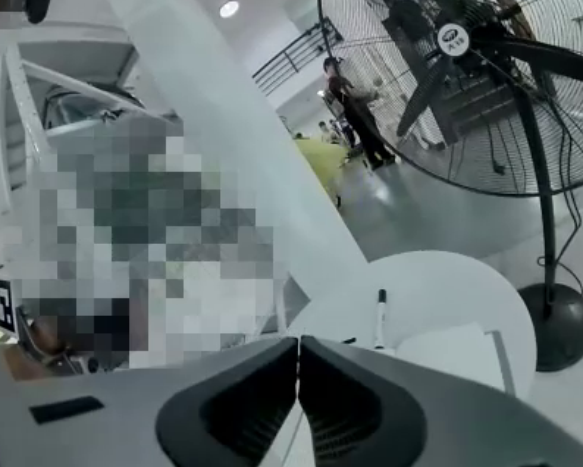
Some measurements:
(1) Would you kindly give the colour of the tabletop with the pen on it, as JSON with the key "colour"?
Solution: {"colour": "white"}
(2) What is the depth value of the surface at column 447, row 364, in mm?
Solution: 231mm
(3) Tell me: the surface at column 438, row 106 or the point seen at column 463, row 356, which is nearer the camera?
Solution: the point seen at column 463, row 356
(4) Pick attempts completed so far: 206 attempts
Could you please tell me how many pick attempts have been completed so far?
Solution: So far, 206 pick attempts have been completed.
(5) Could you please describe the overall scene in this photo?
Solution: The view is tilted and shows a bright indoor space with a rounded white table holding a pen and what looks like paper, beside a large black fan. Dark gripper fingers appear at the bottom edge, and a person in dark clothing stands in the background. A large area on the left has been pixelated, so its contents cannot be made out.
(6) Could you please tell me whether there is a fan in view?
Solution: Yes, there is a fan in view.
